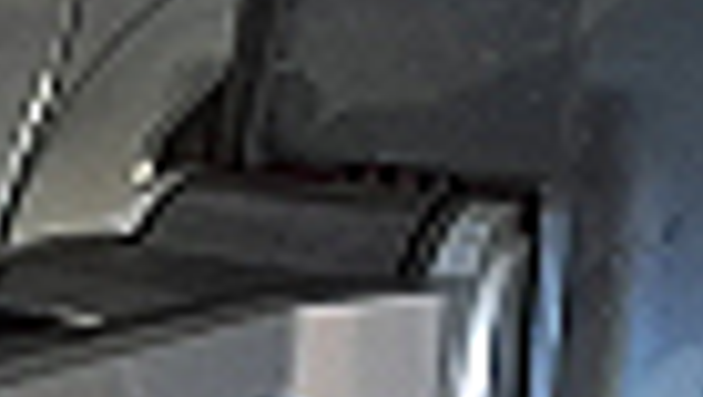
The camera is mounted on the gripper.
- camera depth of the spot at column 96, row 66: 538 mm
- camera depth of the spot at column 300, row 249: 369 mm
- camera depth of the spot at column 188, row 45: 510 mm
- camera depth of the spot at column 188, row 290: 285 mm
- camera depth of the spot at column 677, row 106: 387 mm
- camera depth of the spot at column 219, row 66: 500 mm
